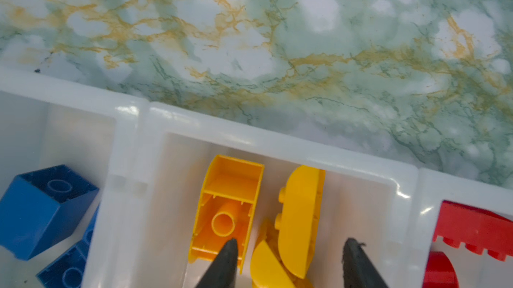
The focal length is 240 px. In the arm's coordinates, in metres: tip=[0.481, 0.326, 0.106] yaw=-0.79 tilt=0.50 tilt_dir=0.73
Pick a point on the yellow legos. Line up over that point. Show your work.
Yellow legos: at (299, 223)
Where the gripper would land: (283, 212)
Offset right in the picture: about 0.009 m
Offset up in the picture: about -0.006 m
Picture right, in the arm's axes = (cos(yaw), sin(yaw)) = (cos(-0.79), sin(-0.79)) = (0.704, -0.710)
Picture up, in the arm's axes = (-sin(yaw), cos(yaw)) = (0.710, 0.704)
Move = offset right * picture right + offset up * picture up = 0.009 * (0.704, -0.710) + (-0.006) * (0.710, 0.704) = (0.002, -0.011) m
New position = tip + move = (0.481, 0.326) + (0.002, -0.011) = (0.483, 0.315) m
Length of the move = sqrt(0.002^2 + (-0.011)^2) = 0.011 m
Lined up before moving (within 0.02 m)? 0.011 < 0.02, so yes
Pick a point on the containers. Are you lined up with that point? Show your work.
Containers: at (280, 143)
Where the gripper would land: (283, 212)
Offset right in the picture: about -0.002 m
Offset up in the picture: about 0.040 m
Picture right, in the arm's axes = (cos(yaw), sin(yaw)) = (cos(-0.79), sin(-0.79)) = (0.704, -0.710)
Picture up, in the arm's axes = (-sin(yaw), cos(yaw)) = (0.710, 0.704)
Move = offset right * picture right + offset up * picture up = -0.002 * (0.704, -0.710) + 0.040 * (0.710, 0.704) = (0.027, 0.030) m
New position = tip + move = (0.481, 0.326) + (0.027, 0.030) = (0.508, 0.356) m
Length of the move = sqrt(0.027^2 + 0.030^2) = 0.040 m
Lined up (within 0.02 m)? 0.040 >= 0.02, so no
